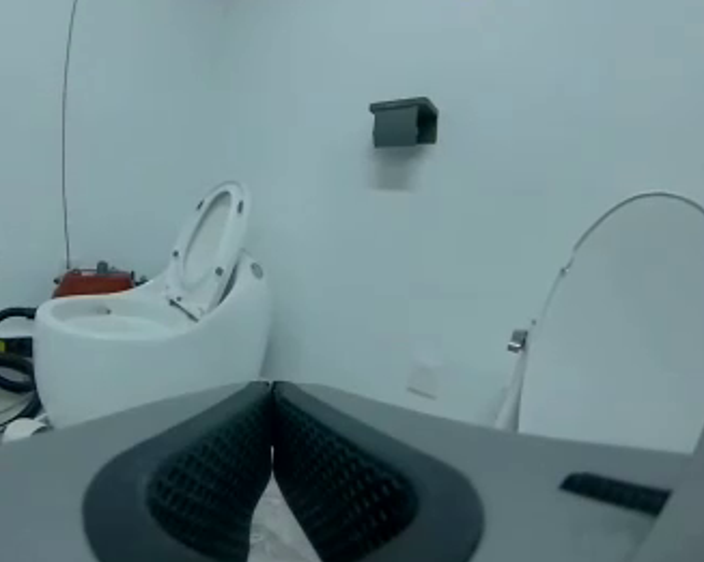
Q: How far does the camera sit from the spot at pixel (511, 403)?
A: The photo places the spot at pixel (511, 403) at a depth of 0.564 m.
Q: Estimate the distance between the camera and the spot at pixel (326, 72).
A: The spot at pixel (326, 72) sits 1.165 m from the camera.
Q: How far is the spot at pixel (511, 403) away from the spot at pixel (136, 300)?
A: Taking depth into account, the spot at pixel (511, 403) and the spot at pixel (136, 300) are 1.089 m apart.
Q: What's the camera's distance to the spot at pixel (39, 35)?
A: The depth at the spot at pixel (39, 35) is 0.727 m.
